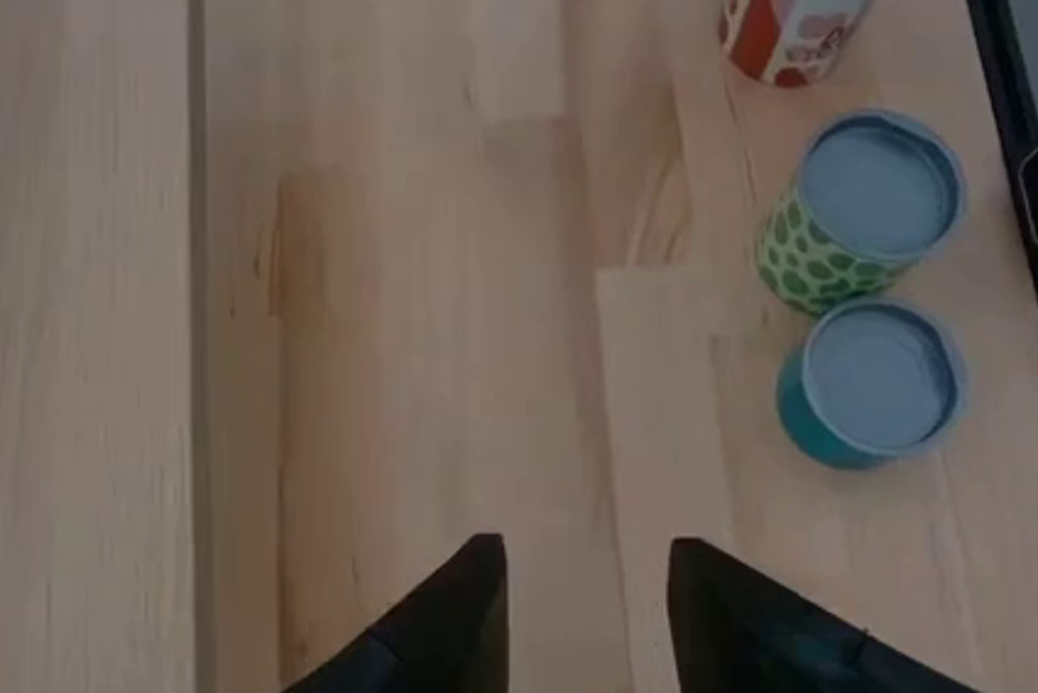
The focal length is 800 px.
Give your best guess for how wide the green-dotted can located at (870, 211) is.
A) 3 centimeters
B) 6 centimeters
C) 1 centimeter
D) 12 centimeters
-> B) 6 centimeters
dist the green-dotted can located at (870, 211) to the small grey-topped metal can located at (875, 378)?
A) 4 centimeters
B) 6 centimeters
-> B) 6 centimeters
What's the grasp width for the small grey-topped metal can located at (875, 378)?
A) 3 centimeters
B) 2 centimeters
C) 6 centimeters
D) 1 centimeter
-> C) 6 centimeters
